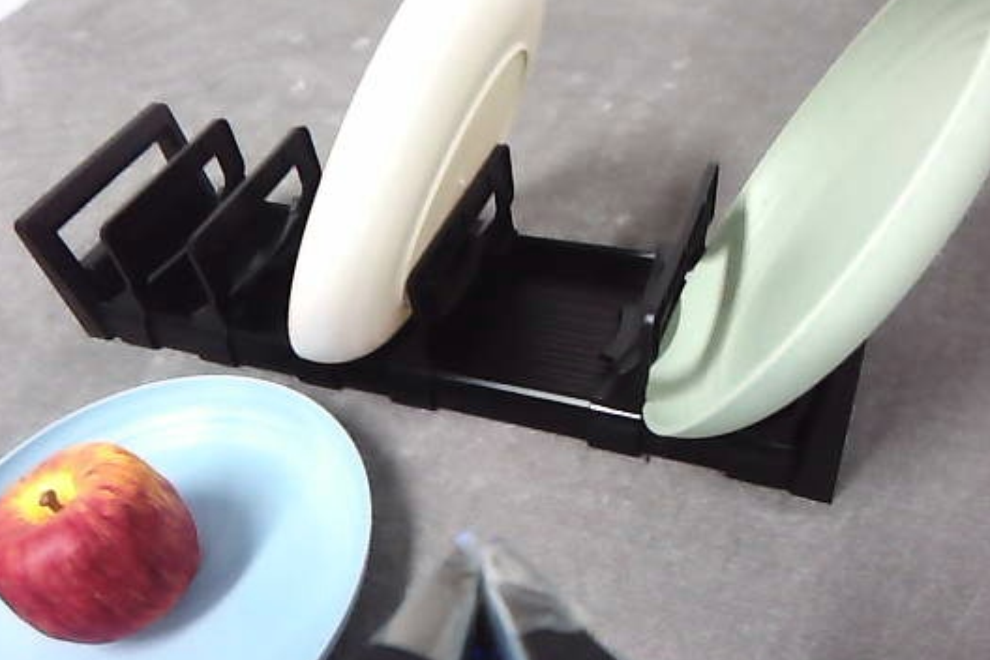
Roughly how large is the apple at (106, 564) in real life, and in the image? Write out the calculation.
Physical size ≈ 7.5 cm
Edge pixels: (28, 469), (153, 622)
Size in pixels = √((153 - 28)² + (622 - 469)²) = 198 px
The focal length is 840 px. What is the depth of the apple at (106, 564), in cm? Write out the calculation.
Distance = focal length × physical size / size in pixels = 840 × 7.5 / 198 = 31.8 cm
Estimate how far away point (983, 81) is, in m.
0.211
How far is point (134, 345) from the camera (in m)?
0.469
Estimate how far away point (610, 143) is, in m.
0.522
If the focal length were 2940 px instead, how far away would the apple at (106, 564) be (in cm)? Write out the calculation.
Distance = focal length × physical size / size in pixels = 2940 × 7.5 / 198 = 111.4 cm
